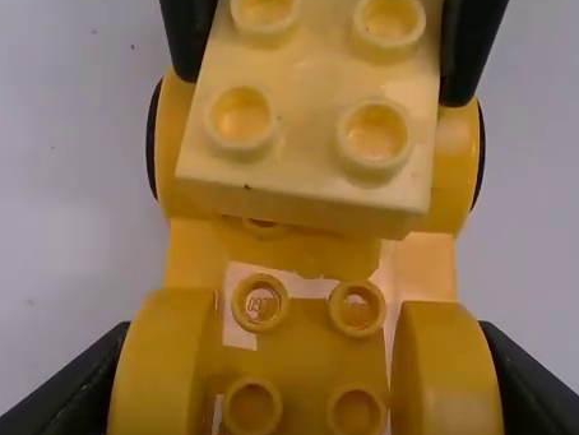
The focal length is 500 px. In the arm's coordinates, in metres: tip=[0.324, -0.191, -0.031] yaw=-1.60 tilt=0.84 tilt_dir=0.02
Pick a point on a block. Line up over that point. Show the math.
Block: pixel (310, 132)
Spot straight below the gripper: (298, 353)
Gap right in the image ≈ 0.004 m
Gap up in the image ≈ 0.025 m
Image right, in the arm's axes = (cos(yaw), sin(yaw)) = (cos(-1.60), sin(-1.60)) = (-0.029, -1.000)
Image up, in the arm's axes = (-sin(yaw), cos(yaw)) = (1.000, -0.029)
Move = gap right · image right + gap up · image up = 0.004 · (-0.029, -1.000) + 0.025 · (1.000, -0.029) = (0.025, -0.005) m
Target = tip + move = (0.324, -0.191) + (0.025, -0.005) = (0.349, -0.196) m
Distance to move = √(0.025² + (-0.005)²) = 0.025 m
Lined up already (within 0.02 m)? 0.025 ≥ 0.02, so no
